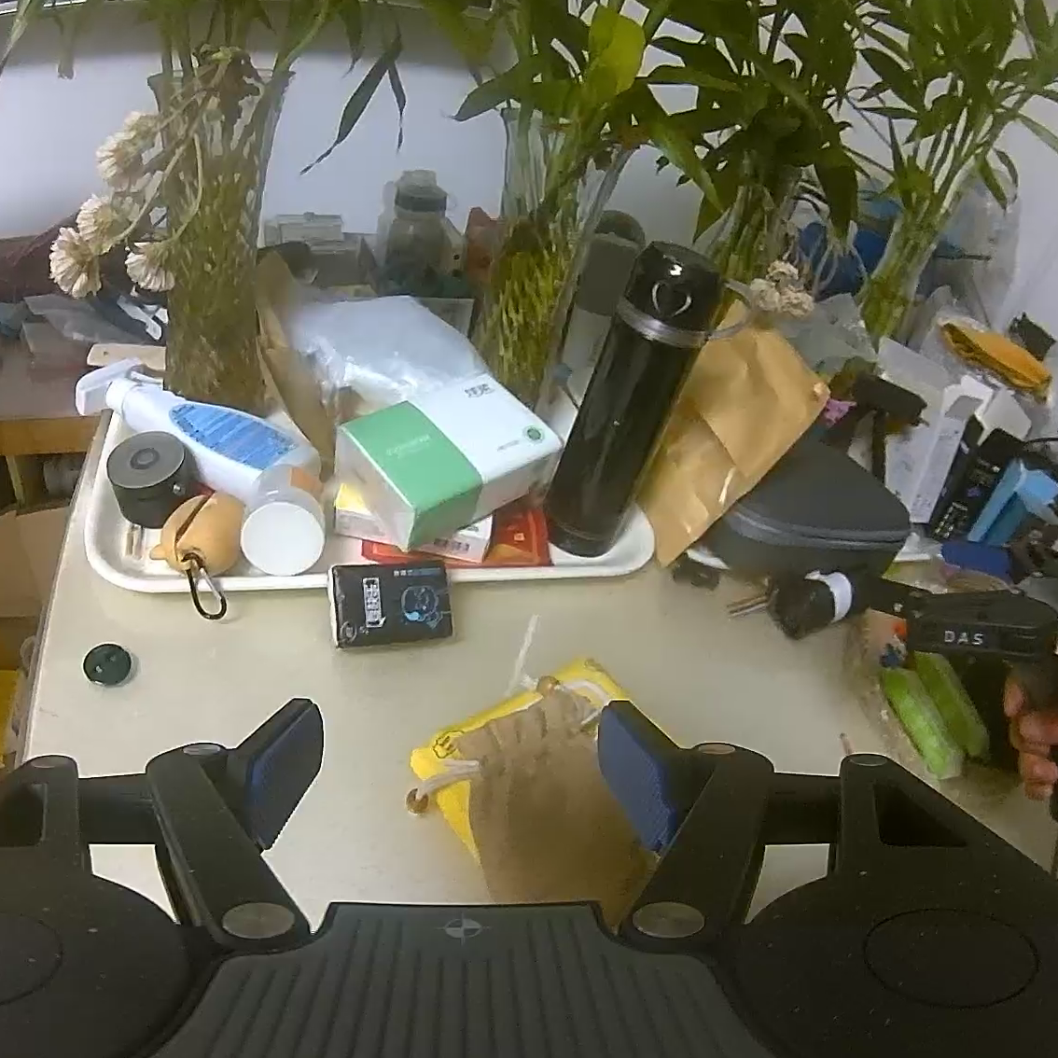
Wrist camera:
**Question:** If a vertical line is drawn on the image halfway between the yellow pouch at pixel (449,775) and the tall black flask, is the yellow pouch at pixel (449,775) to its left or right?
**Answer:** left

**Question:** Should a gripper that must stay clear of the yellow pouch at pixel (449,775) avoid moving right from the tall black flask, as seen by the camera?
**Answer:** no

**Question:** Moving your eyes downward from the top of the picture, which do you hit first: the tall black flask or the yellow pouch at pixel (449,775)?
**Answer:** the tall black flask

